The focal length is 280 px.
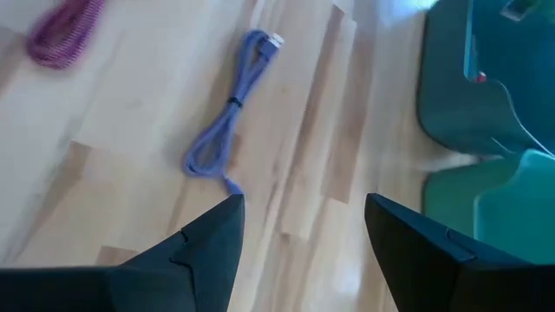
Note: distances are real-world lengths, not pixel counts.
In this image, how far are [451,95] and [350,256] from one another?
0.241 meters

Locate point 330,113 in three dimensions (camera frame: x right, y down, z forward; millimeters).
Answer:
(56, -50, 324)

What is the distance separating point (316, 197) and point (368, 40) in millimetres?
226

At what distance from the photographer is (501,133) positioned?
33.4 cm

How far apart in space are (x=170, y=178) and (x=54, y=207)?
0.077 meters

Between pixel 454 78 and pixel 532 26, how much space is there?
239mm

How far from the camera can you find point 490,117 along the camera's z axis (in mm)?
325

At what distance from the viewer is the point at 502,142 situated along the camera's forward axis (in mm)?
347

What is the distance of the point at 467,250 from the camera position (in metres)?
0.064

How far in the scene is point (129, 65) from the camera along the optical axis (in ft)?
0.721

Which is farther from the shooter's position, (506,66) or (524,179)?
(506,66)

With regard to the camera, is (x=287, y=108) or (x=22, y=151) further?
(x=287, y=108)

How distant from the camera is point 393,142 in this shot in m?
0.377

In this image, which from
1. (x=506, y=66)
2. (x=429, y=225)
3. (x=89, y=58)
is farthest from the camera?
(x=506, y=66)

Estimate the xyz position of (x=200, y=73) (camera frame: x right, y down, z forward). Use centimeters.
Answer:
(-7.2, -7.4, 24.9)

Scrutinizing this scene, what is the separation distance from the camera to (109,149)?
207 millimetres

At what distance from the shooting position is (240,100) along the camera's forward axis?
0.835 ft
